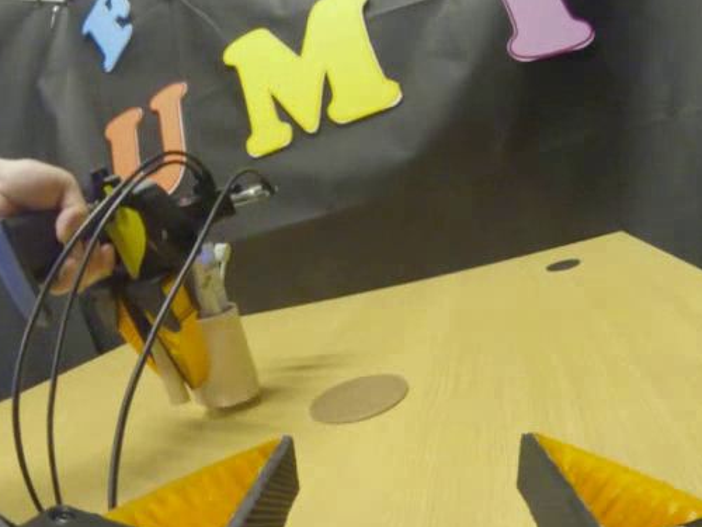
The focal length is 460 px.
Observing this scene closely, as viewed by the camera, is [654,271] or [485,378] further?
[654,271]

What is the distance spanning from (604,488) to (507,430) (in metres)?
0.169

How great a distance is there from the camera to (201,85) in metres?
0.971

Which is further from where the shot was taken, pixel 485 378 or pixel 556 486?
pixel 485 378

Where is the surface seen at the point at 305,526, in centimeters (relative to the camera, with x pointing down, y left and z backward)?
(16.5, 3.1, -21.1)

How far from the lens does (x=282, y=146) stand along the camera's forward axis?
2.909 feet

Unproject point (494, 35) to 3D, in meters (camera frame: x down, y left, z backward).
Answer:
(-0.444, -0.236, -0.654)

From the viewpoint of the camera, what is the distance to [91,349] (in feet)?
4.194

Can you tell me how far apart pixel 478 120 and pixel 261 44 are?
0.525 metres

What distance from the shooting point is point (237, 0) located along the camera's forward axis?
0.896 meters

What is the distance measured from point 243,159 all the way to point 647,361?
0.871 m

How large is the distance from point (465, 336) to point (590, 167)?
0.437 metres

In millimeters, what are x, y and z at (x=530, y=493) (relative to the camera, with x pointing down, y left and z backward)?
(88, -56, -123)

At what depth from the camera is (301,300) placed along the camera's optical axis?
3.113 ft

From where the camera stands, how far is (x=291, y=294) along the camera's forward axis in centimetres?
95.3

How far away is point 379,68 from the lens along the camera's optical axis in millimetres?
770

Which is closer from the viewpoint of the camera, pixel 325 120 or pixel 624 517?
pixel 624 517

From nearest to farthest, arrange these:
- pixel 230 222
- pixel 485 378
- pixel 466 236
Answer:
pixel 485 378 → pixel 466 236 → pixel 230 222

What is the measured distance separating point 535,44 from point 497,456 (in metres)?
0.713

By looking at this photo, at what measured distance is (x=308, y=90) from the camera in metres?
0.841

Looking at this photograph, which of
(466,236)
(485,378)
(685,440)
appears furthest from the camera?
(466,236)

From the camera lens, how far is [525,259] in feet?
2.386
